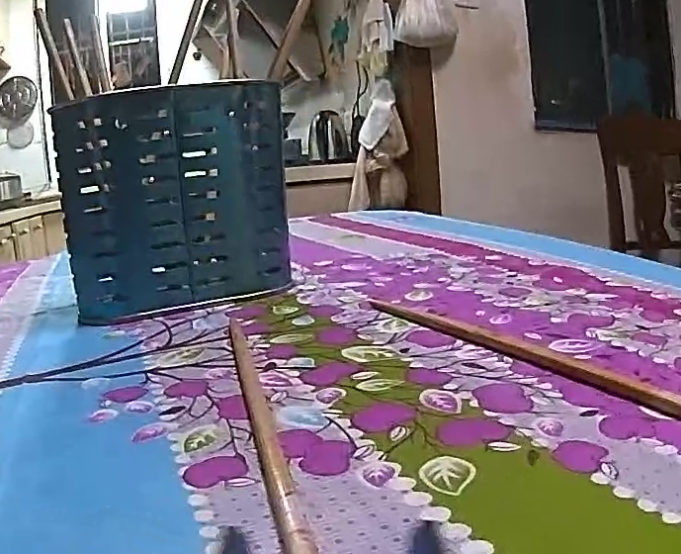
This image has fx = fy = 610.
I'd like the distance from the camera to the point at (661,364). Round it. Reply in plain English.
The camera is separated from the point at (661,364) by 23 cm.

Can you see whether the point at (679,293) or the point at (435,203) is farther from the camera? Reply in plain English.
Checking the point at (679,293) against the point at (435,203), the farther from the camera turns out to be the point at (435,203).

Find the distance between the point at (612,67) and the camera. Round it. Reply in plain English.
From the viewpoint of this photo, the point at (612,67) is 201 cm away.

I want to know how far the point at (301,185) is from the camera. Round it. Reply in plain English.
The z-distance from the camera to the point at (301,185) is 187 cm.

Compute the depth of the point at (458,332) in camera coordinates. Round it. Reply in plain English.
From where the picture was taken, the point at (458,332) is about 28 cm away.

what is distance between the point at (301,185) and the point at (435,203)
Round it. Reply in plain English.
The point at (435,203) lies at a distance from the point at (301,185) of about 42 cm.

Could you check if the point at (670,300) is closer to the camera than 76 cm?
Yes

